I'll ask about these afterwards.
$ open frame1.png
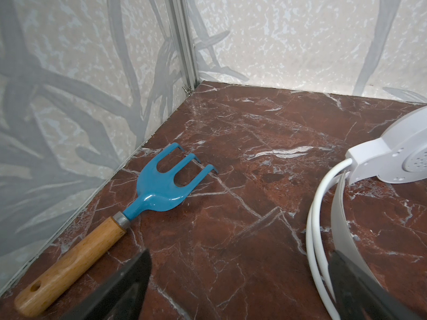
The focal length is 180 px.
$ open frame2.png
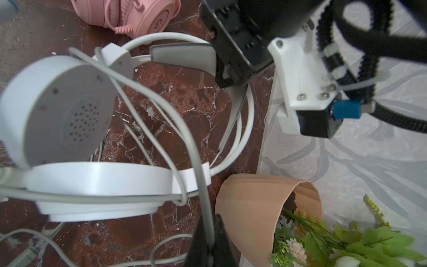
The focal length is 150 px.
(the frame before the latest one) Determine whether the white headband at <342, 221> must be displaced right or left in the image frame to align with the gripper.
left
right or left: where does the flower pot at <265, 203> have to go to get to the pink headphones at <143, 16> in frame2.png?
left
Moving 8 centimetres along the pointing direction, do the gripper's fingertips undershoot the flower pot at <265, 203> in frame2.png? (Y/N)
Y
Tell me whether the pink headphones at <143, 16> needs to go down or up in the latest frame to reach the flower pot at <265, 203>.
down
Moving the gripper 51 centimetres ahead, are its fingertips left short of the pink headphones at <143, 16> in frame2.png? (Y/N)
N
